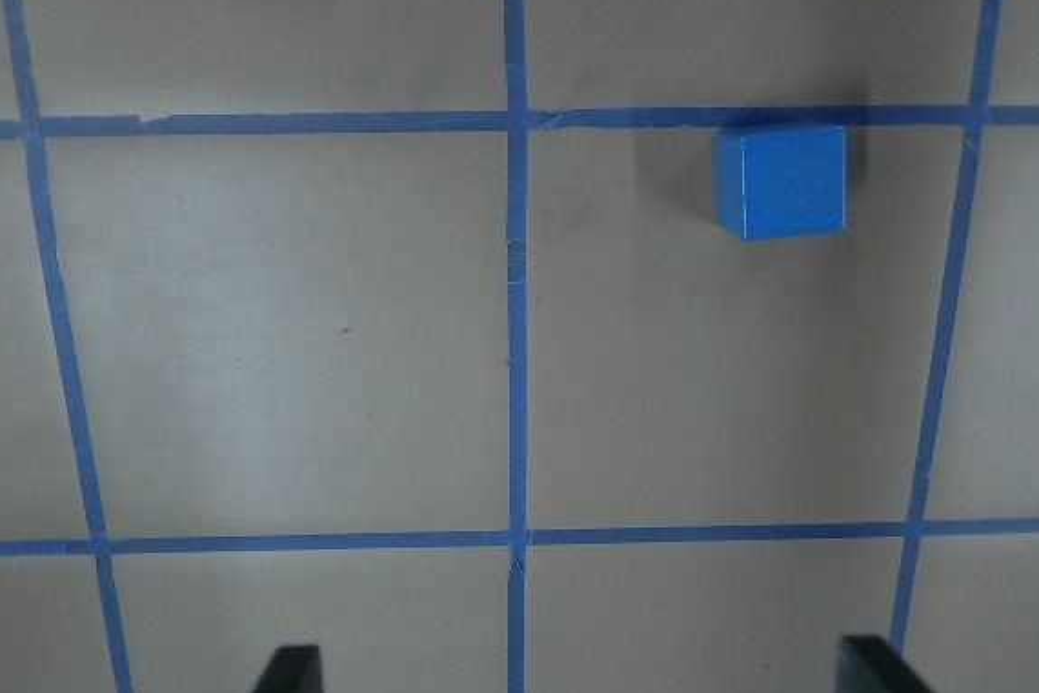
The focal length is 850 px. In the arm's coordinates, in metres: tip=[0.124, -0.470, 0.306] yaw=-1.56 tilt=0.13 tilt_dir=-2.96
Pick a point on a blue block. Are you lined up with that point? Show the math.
Blue block: at (781, 177)
Where the gripper would land: (520, 328)
Gap right in the image ≈ 0.121 m
Gap up in the image ≈ 0.080 m
Image right, in the arm's axes = (cos(yaw), sin(yaw)) = (cos(-1.56), sin(-1.56)) = (0.011, -1.000)
Image up, in the arm's axes = (-sin(yaw), cos(yaw)) = (1.000, 0.011)
Move = gap right * image right + gap up * image up = 0.121 * (0.011, -1.000) + 0.080 * (1.000, 0.011) = (0.081, -0.120) m
New position = tip + move = (0.124, -0.470) + (0.081, -0.120) = (0.205, -0.590) m
Distance to move = sqrt(0.081^2 + (-0.120)^2) = 0.145 m
Lined up (within 0.02 m)? 0.145 >= 0.02, so no
